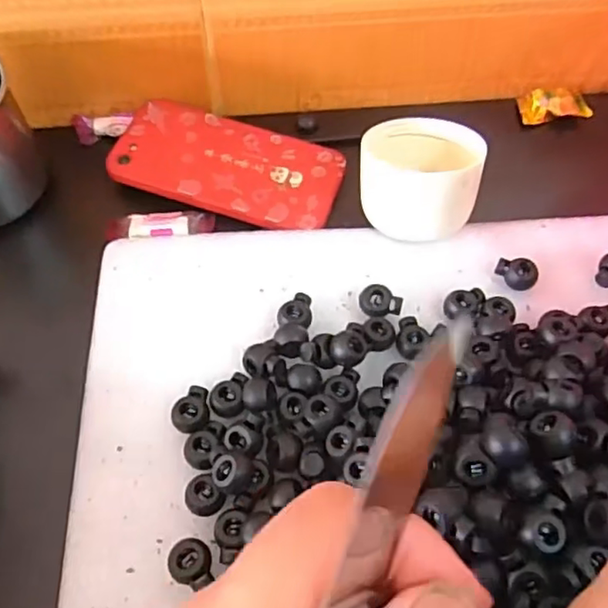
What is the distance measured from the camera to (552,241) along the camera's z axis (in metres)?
0.354

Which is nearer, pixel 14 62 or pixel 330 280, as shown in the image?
pixel 330 280

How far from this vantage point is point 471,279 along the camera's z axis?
34.2cm

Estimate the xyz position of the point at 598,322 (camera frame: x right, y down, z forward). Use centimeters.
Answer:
(15.2, 1.0, 31.8)

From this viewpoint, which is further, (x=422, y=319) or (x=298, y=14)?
(x=298, y=14)

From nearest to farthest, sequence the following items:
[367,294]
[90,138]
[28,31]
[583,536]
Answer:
[583,536] → [367,294] → [28,31] → [90,138]

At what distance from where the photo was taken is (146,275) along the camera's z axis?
0.343 meters

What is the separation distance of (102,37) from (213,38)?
6.6 centimetres

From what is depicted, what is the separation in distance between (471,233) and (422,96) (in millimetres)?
127

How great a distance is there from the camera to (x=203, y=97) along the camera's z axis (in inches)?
16.22

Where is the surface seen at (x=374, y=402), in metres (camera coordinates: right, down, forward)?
(0.033, 0.046, 0.289)

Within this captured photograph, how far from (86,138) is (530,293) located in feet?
0.969

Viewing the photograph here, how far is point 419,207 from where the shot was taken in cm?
33.8

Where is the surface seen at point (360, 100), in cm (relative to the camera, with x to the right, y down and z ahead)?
(3.9, -14.1, 42.5)

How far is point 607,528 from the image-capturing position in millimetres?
220

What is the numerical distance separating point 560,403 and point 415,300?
0.335 feet

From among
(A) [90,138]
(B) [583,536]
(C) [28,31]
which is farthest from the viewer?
(A) [90,138]

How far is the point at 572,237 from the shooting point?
1.174ft

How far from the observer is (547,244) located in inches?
13.90

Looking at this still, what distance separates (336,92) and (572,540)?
1.016 feet

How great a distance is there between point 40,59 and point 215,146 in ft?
0.391

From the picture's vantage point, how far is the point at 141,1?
0.353 meters

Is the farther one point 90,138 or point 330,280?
point 90,138
